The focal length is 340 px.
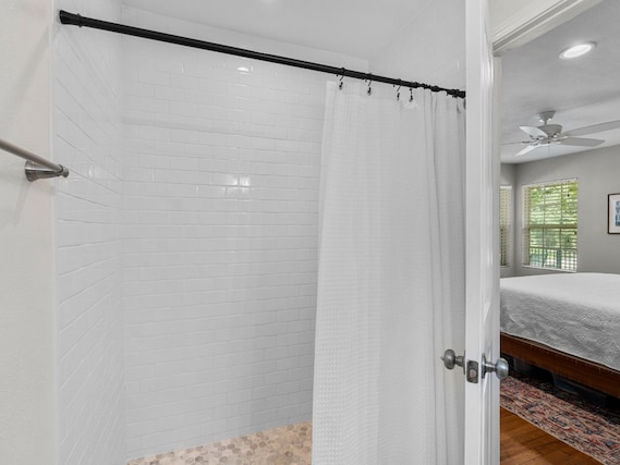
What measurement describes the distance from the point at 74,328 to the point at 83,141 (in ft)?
2.10

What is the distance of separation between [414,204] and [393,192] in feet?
0.35

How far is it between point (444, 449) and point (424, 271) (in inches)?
31.8

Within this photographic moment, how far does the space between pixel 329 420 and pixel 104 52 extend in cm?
183

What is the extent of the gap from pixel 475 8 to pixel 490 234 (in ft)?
2.29

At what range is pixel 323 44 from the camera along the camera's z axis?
223cm

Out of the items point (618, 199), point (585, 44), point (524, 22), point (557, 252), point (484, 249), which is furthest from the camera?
point (557, 252)

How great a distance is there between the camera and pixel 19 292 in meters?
0.68

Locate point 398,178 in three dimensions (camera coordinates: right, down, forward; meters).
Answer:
(0.39, -0.24, 1.49)

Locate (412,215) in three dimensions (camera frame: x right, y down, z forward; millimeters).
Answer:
(455, -77, 1489)

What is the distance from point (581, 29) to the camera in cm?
214

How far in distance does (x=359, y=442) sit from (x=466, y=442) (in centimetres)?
64

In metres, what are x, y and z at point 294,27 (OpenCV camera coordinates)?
(-0.09, -1.24, 2.04)

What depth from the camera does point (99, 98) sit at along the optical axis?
1.41 metres

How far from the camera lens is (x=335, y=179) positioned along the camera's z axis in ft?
4.54

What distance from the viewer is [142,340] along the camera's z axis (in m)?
1.93

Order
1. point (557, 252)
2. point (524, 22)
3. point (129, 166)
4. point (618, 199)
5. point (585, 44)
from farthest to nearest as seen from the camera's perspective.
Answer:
point (557, 252)
point (618, 199)
point (585, 44)
point (129, 166)
point (524, 22)

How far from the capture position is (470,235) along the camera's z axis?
0.93 metres

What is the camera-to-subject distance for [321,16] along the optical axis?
6.34 ft

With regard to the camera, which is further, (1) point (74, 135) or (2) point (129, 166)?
(2) point (129, 166)

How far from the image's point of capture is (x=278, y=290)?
2.21 metres

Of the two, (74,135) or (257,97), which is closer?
(74,135)

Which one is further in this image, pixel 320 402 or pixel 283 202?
pixel 283 202
